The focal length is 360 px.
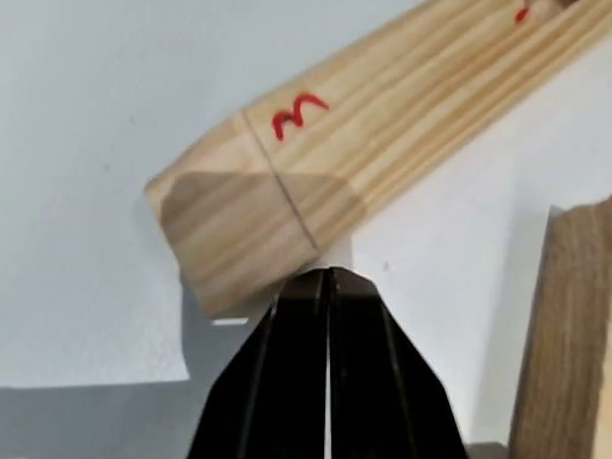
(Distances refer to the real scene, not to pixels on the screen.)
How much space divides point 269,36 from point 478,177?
84 millimetres

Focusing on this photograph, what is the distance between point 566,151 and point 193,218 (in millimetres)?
123

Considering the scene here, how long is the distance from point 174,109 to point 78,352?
0.08m

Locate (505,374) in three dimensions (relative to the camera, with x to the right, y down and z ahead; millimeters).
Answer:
(60, 43, 103)

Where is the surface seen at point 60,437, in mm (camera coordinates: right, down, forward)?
(-64, 55, 96)

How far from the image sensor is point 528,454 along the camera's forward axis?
0.09m

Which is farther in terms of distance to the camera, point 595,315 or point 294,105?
point 294,105

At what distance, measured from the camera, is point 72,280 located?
0.11 meters

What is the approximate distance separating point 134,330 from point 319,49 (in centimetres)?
10.6

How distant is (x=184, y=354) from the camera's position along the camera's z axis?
0.337 feet

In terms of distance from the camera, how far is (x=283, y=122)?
0.11m

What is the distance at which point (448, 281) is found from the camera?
109mm

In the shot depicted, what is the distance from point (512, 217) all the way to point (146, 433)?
0.412 ft

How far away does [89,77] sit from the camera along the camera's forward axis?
0.12m

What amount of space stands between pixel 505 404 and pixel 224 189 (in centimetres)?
10.2

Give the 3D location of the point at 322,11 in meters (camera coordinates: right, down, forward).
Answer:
(0.006, -0.075, 0.133)

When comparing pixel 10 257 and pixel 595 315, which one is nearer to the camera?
pixel 595 315

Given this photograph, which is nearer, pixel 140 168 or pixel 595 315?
pixel 595 315

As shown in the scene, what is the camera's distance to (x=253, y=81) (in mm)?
123

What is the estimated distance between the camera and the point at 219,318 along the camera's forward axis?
10.3 cm

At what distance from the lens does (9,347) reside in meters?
0.10
